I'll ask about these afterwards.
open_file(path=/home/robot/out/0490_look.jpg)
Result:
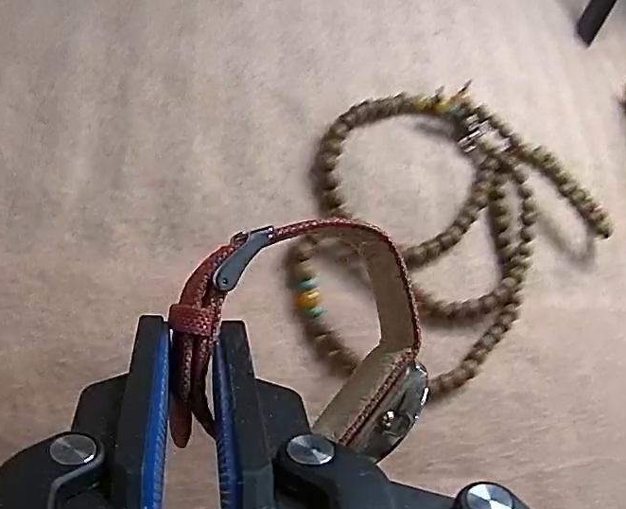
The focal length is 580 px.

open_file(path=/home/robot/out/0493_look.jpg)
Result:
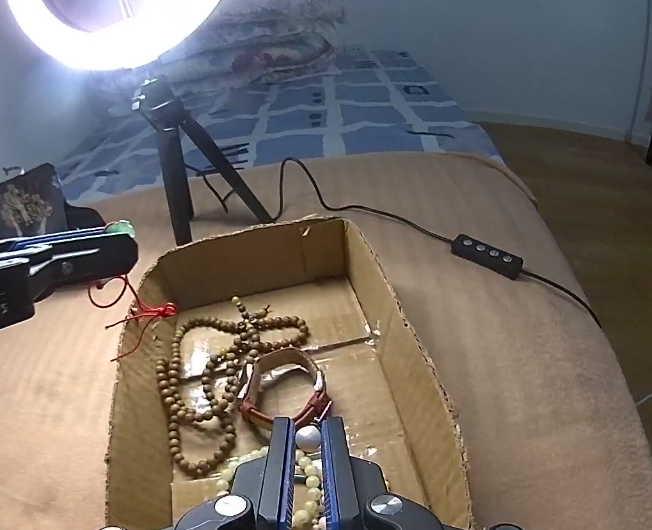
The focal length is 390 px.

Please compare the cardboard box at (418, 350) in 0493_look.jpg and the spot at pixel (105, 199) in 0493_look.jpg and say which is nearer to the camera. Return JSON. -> {"result": "cardboard box at (418, 350) in 0493_look.jpg"}
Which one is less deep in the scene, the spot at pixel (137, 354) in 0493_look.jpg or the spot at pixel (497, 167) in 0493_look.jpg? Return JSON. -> {"result": "spot at pixel (137, 354) in 0493_look.jpg"}
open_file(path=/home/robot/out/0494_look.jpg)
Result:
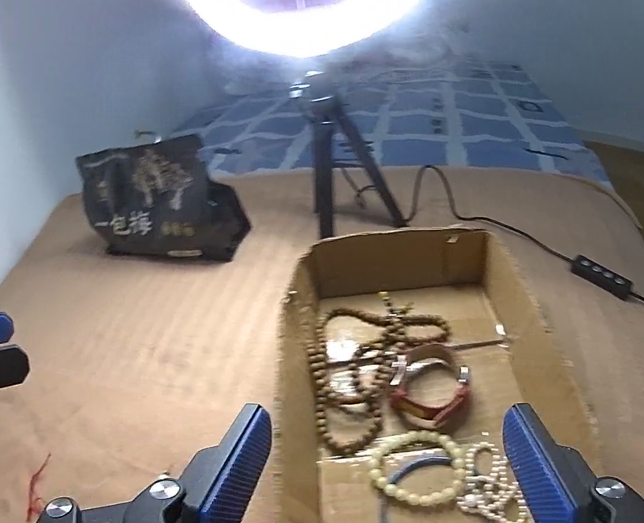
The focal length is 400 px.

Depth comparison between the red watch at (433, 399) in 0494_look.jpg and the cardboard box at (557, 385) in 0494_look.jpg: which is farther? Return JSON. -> {"result": "red watch"}
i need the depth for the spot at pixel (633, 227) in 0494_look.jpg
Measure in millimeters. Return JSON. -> {"result_mm": 398}
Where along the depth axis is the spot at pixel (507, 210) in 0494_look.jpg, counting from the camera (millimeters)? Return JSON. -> {"result_mm": 445}
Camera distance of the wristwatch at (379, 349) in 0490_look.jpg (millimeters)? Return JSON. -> {"result_mm": 133}
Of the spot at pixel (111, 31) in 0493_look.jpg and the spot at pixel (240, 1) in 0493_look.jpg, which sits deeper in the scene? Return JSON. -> {"result": "spot at pixel (240, 1) in 0493_look.jpg"}
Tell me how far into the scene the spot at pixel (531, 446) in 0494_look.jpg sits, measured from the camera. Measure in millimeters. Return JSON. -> {"result_mm": 82}
